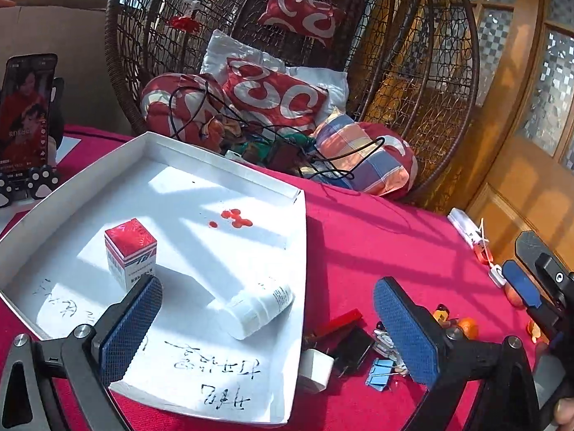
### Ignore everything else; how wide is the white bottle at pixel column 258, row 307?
3.5 centimeters.

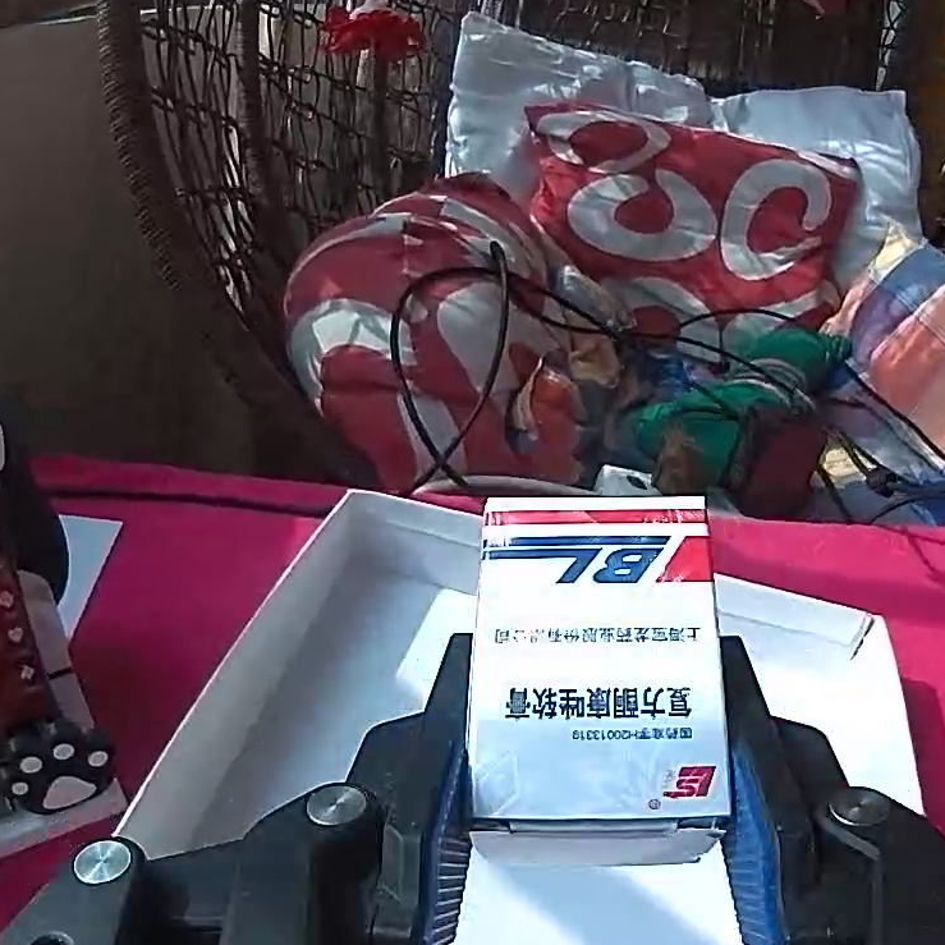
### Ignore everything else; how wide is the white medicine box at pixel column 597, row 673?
3.2 centimeters.

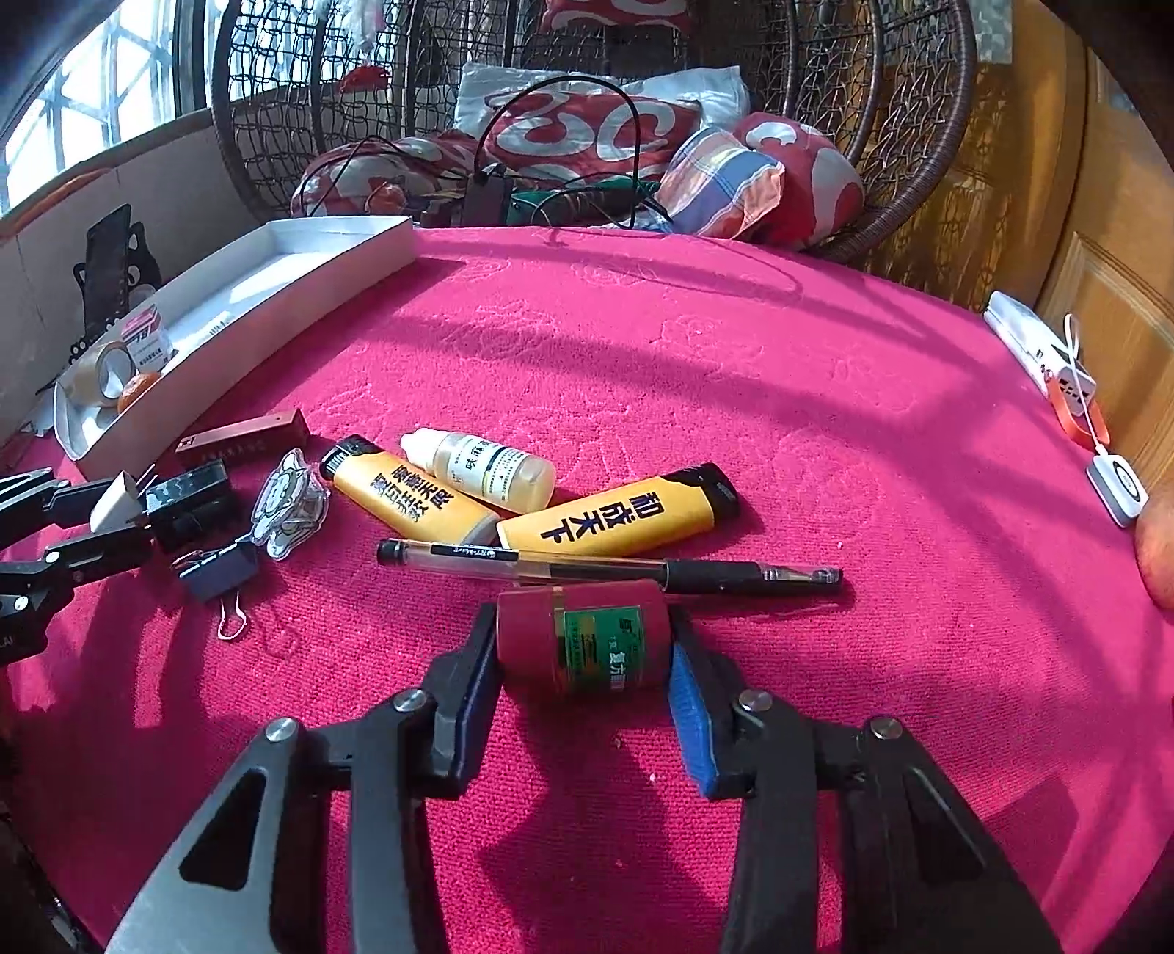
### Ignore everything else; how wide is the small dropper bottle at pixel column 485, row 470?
1.9 centimeters.

